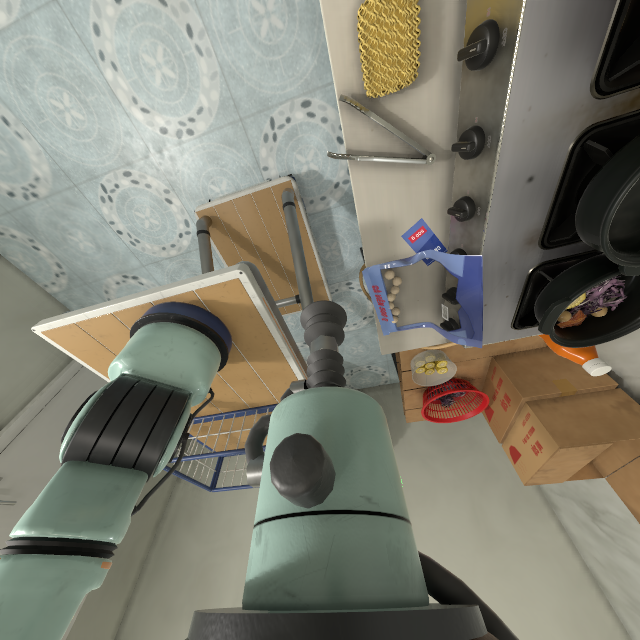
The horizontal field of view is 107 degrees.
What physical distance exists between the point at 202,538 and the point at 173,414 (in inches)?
86.69

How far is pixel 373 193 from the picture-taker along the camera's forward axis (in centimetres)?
48.5

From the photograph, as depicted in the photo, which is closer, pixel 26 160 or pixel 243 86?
pixel 243 86

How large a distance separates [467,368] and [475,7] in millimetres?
1089

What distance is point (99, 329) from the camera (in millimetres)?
465

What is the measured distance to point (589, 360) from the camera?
0.560 m

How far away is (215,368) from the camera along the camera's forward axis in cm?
42.7

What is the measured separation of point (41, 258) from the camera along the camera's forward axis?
1.395 metres

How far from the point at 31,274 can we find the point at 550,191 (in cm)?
243.0

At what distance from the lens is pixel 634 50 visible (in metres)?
0.278

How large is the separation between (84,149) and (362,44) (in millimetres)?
1385

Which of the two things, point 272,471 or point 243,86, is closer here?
point 272,471

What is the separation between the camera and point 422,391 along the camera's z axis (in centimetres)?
117.9

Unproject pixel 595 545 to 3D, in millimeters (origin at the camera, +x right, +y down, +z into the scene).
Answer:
(1321, 1082, 1123)

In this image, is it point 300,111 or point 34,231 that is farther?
point 34,231

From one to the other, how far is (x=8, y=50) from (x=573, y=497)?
311.6cm

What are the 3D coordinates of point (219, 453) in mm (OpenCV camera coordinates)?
(-252, 335, 587)

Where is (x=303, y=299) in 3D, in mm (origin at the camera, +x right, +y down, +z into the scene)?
(-65, -80, 919)

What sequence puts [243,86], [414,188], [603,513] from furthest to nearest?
[603,513]
[243,86]
[414,188]

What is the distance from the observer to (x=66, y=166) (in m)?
1.099

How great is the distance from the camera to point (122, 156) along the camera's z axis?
107.7 centimetres

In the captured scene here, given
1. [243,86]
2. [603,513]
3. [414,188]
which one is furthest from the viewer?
[603,513]

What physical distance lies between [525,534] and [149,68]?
289.1 centimetres
